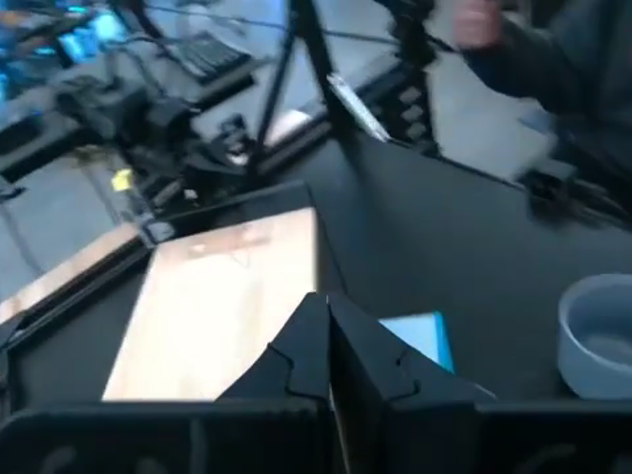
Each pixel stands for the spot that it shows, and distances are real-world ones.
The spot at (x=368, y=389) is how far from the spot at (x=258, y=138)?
roughly 79.9 cm
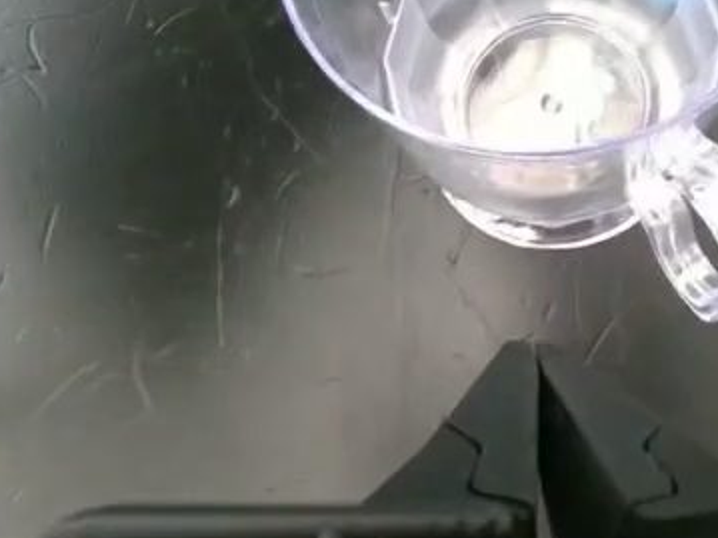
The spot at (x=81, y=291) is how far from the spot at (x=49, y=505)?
roughly 5.7 cm
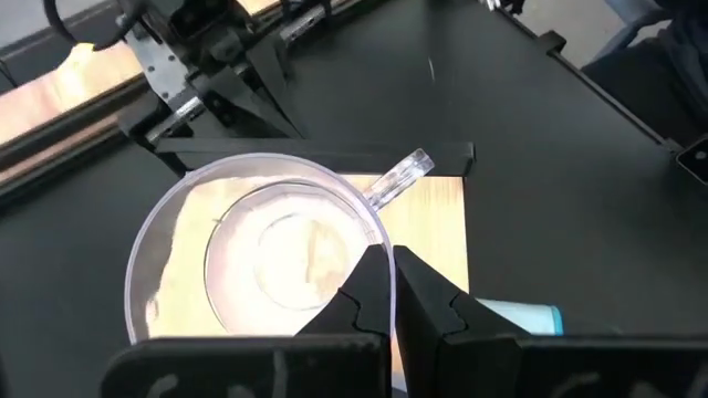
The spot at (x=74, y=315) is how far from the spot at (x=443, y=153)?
roughly 42.7 cm
